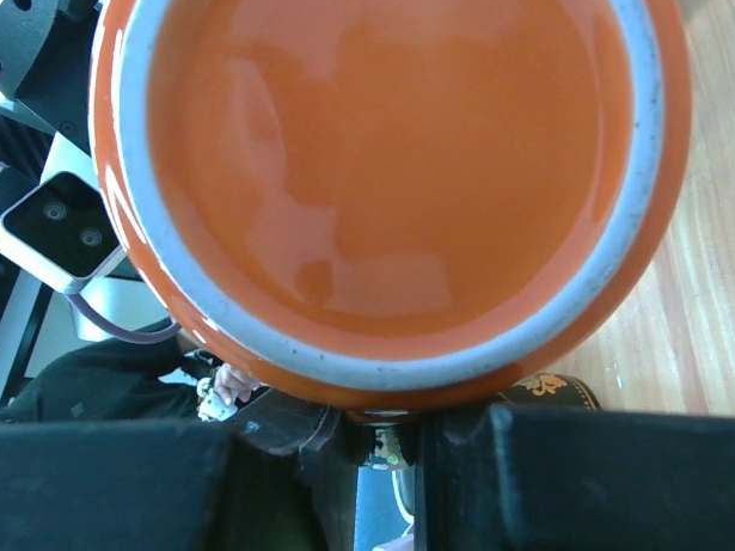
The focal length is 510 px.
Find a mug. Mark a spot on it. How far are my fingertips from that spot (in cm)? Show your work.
Where the fingertips would meet: pixel (367, 323), depth ≈ 14.9 cm
Mug: pixel (391, 147), depth ≈ 7.9 cm
Ahead = object depth - fingertip depth = 7.9 - 14.9 = -7.0 cm
Right of the fingertips ≈ 0.6 cm
Down from the fingertips ≈ -3.6 cm
Total distance = √(ahead² + right² + down²) = √((-7.0)² + 0.6² + (-3.6)²) = 7.9 cm
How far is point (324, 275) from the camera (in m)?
0.08
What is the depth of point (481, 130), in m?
0.08
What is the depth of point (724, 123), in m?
0.27
